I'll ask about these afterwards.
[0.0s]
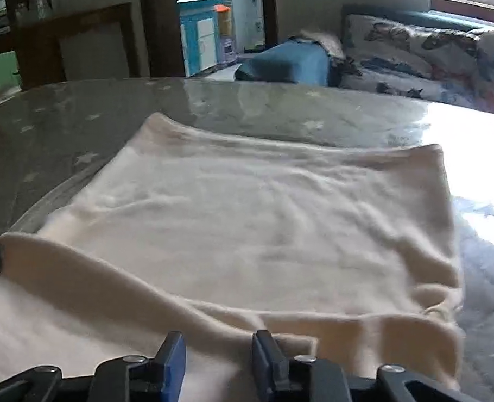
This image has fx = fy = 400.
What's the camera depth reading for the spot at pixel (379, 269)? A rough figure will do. 225 mm or so.
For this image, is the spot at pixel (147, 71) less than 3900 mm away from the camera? Yes.
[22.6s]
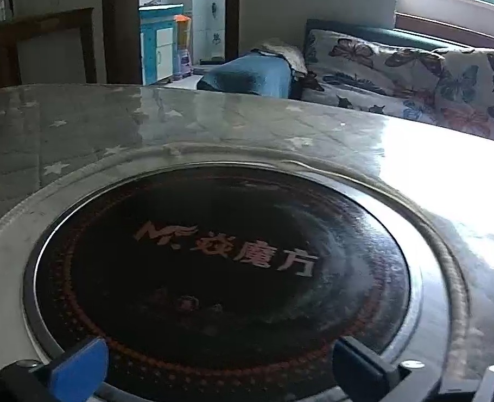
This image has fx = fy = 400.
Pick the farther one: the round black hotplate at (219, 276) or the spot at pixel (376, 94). The spot at pixel (376, 94), by depth.
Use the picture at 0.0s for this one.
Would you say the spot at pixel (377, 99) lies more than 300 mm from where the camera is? Yes.
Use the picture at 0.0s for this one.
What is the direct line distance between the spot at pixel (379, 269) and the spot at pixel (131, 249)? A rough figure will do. I get 154 mm.
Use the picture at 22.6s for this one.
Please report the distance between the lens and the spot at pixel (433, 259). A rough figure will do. It's about 242 mm away.
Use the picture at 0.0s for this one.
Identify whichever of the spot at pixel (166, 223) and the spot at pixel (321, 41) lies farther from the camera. My answer is the spot at pixel (321, 41).
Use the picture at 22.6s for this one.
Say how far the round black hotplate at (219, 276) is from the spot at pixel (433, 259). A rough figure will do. Roughly 139 mm in a straight line.
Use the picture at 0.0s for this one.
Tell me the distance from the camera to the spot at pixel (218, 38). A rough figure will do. About 3546 mm from the camera.
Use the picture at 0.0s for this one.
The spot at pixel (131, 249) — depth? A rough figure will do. Roughly 250 mm from the viewpoint.
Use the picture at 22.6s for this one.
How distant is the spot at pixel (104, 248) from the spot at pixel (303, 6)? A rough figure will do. About 1930 mm, straight-line.
